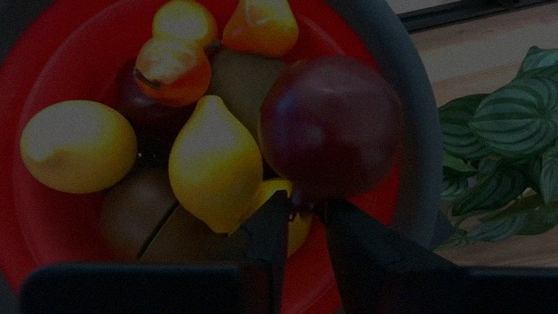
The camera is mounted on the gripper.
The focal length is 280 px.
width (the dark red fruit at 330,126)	4 centimetres
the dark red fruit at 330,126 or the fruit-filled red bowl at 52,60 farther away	The fruit-filled red bowl
